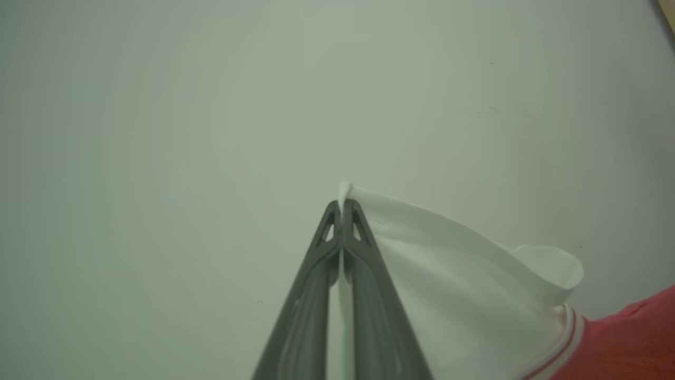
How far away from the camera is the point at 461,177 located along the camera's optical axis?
448 mm

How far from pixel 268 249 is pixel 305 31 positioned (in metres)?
0.41

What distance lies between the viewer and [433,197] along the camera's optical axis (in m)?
0.42

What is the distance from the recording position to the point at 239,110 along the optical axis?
388mm

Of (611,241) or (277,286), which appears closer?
(277,286)

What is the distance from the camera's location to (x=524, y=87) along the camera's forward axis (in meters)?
0.53

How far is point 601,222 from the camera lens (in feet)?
1.66

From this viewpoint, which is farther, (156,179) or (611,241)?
(611,241)

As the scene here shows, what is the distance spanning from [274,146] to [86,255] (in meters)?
0.27

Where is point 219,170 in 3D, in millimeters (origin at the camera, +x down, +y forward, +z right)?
(-45, 359, -169)

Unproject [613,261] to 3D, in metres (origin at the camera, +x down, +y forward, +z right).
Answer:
(0.122, 0.491, 0.563)

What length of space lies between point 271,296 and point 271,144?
0.716 ft

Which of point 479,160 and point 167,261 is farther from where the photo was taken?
point 479,160

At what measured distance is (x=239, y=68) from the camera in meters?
0.41

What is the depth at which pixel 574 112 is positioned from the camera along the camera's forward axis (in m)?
0.55

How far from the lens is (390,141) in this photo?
0.43 m

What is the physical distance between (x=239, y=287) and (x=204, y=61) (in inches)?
13.93
